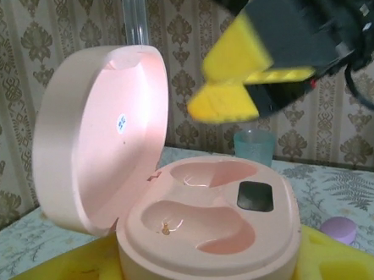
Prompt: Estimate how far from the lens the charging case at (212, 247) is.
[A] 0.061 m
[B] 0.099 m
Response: [A] 0.061 m

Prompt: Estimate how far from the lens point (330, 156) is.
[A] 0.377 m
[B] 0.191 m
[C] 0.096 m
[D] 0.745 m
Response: [D] 0.745 m

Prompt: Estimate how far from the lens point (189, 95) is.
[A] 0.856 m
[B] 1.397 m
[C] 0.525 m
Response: [A] 0.856 m

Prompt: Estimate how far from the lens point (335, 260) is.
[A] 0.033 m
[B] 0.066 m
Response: [B] 0.066 m

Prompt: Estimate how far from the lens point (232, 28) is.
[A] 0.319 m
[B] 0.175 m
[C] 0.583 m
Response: [B] 0.175 m

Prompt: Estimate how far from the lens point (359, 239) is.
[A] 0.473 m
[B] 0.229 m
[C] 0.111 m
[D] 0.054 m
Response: [A] 0.473 m

